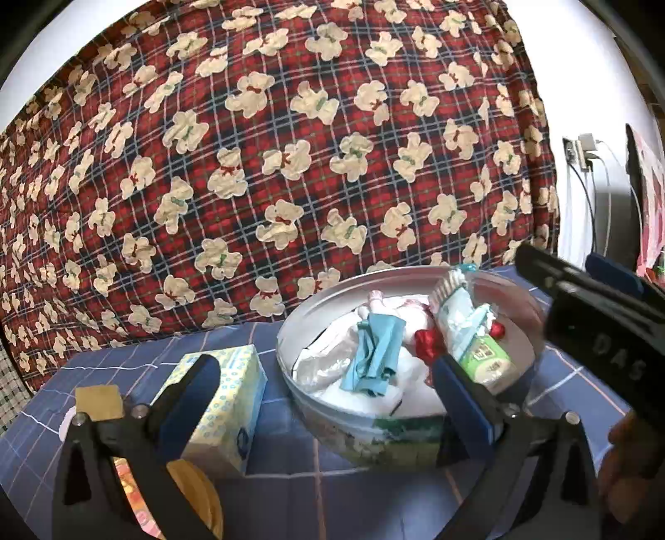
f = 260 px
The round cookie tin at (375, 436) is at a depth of 0.13 meters.
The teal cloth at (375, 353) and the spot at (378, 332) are 0.02 meters apart.
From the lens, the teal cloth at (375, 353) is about 0.19 meters away.
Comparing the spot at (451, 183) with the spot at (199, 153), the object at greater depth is the spot at (451, 183).
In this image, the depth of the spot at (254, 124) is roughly 0.30 meters.
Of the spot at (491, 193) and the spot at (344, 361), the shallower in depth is the spot at (344, 361).
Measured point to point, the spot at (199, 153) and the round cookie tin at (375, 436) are 0.39 meters apart.
